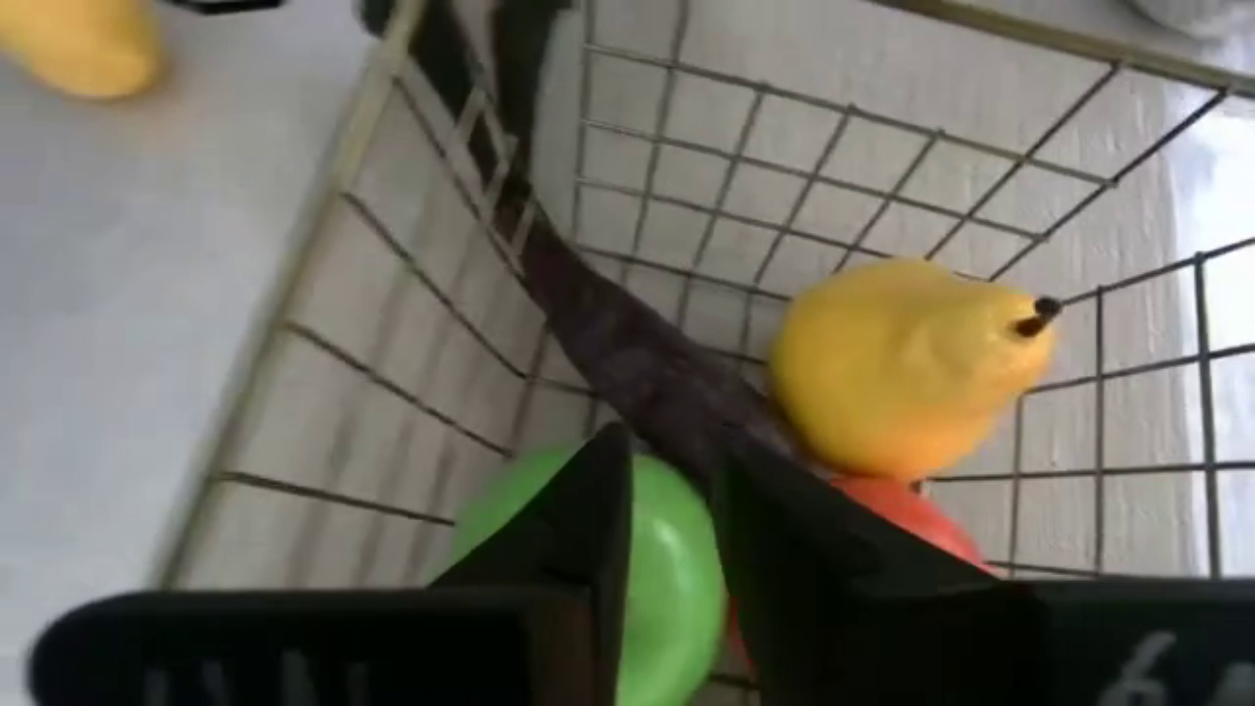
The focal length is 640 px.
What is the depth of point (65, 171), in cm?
25.5
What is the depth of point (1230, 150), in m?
0.288
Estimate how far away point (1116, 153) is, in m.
0.284
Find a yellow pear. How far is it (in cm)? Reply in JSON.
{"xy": [912, 346], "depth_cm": 16.2}
